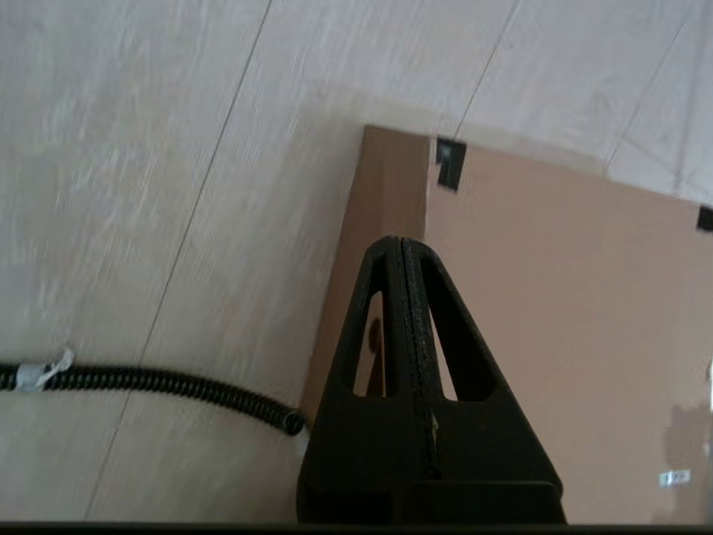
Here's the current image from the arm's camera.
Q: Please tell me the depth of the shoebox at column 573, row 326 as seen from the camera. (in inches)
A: 15.0 in
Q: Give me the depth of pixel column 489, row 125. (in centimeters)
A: 47.3 cm
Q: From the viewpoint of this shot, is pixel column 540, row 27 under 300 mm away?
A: no
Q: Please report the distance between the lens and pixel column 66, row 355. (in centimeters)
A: 41.2 cm
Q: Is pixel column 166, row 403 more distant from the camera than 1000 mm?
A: no
